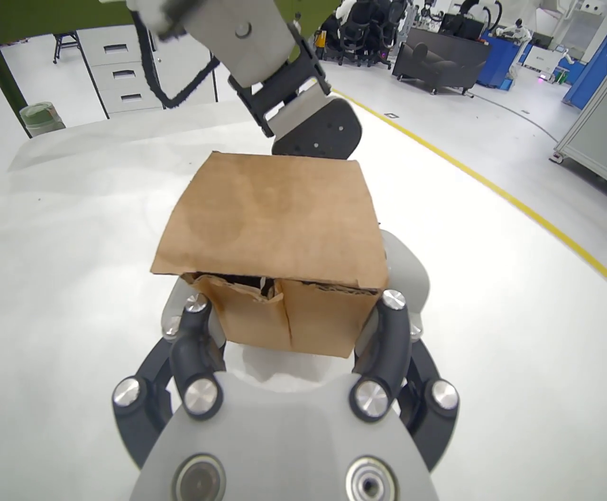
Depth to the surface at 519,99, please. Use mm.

3473 mm

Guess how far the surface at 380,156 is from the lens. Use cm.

32.6 cm

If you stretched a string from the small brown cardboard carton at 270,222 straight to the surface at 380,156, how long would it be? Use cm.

30.0 cm

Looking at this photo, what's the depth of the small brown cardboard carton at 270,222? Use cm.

8.7 cm

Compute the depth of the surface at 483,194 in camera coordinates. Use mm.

281 mm

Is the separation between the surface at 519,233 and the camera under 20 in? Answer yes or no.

yes

